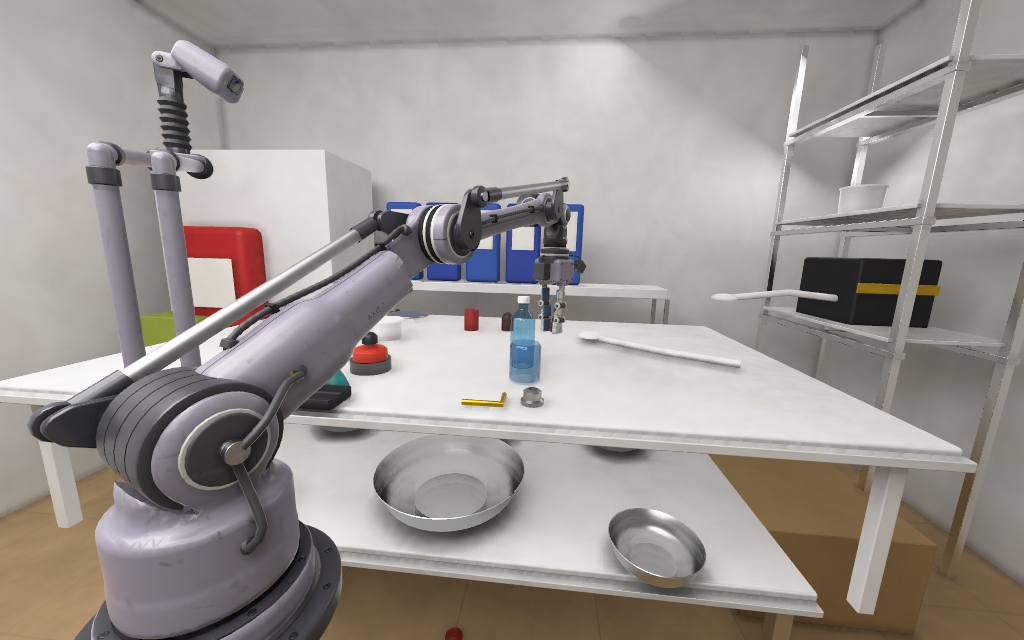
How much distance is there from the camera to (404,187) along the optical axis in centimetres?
250.5

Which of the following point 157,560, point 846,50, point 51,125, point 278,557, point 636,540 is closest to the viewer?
point 157,560

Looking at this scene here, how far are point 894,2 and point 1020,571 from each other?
8.472 feet

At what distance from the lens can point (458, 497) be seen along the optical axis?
39.90 inches

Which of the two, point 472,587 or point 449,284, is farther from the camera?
point 449,284

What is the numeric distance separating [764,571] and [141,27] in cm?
358.4

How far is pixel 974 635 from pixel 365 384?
203.6 cm

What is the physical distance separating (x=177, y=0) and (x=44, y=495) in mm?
2569

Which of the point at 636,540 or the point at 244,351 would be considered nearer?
the point at 244,351

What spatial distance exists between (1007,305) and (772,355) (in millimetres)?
1073

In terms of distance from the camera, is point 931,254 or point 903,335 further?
point 931,254

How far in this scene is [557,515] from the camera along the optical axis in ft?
3.161

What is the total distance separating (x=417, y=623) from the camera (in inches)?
46.34

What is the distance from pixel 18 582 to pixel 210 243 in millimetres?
1433

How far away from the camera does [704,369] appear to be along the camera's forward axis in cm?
101.7

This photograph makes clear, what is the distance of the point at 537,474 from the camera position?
113.9cm

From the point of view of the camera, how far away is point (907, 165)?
1.886m

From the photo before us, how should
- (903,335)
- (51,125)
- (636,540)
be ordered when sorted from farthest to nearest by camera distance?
(51,125) → (903,335) → (636,540)

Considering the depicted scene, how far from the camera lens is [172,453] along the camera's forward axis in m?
0.218

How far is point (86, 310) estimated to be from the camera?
184.2cm

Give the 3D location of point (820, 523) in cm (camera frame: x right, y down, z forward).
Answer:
(99.9, 65.9, 119.7)

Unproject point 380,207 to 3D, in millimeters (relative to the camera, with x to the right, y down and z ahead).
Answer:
(-905, -774, 2546)

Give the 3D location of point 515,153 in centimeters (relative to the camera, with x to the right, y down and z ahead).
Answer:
(2.3, -107.9, 239.5)
